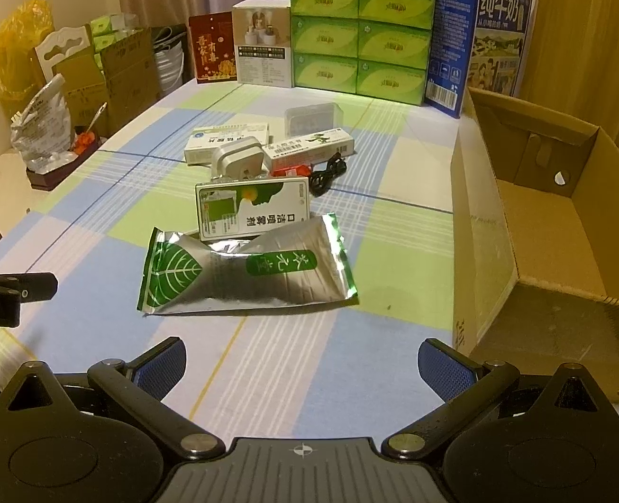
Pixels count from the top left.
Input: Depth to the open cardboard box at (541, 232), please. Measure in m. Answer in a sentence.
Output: The z-distance from the camera to the open cardboard box at (541, 232) is 0.428 metres.
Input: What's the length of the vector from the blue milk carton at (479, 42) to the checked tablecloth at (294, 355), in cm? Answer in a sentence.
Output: distance from the blue milk carton at (479, 42) to the checked tablecloth at (294, 355) is roughly 63.6 centimetres
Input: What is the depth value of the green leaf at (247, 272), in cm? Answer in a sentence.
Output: Relative to the camera, the green leaf at (247, 272) sits at a depth of 36.2 centimetres.
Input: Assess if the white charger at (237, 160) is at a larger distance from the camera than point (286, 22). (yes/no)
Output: No.
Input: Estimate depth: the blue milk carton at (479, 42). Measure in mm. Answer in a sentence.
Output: The range from the camera to the blue milk carton at (479, 42) is 534 millimetres.
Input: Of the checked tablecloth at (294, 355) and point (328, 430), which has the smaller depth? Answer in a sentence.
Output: Between the checked tablecloth at (294, 355) and point (328, 430), the lens is nearest to point (328, 430).
